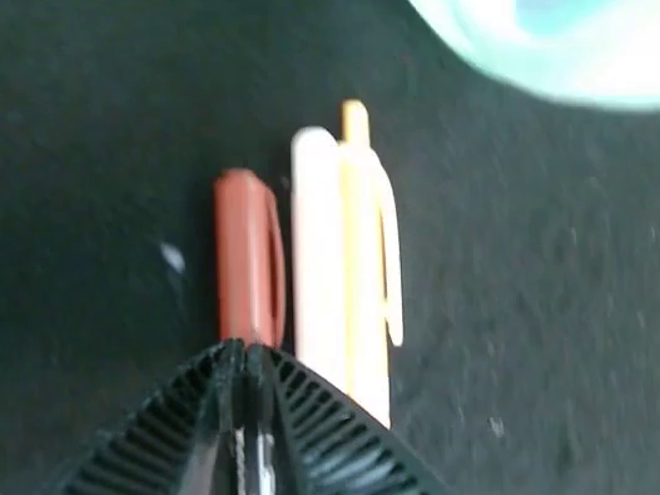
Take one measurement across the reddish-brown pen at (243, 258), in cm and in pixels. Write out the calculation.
Actual size: about 1.7 cm
Edges: (215, 259), (284, 257)
Size in pixels = sqrt((284 - 215)^2 + (259 - 257)^2) = 69 px
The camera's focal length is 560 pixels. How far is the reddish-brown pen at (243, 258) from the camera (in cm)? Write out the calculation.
Distance = focal length * actual size / size in pixels = 560 * 1.7 / 69 = 13.8 cm
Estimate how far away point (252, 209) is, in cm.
13.5
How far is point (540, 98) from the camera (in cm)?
18.0
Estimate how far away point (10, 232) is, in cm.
12.8
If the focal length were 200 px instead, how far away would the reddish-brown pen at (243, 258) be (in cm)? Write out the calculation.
Distance = focal length * actual size / size in pixels = 200 * 1.7 / 69 = 4.9 cm
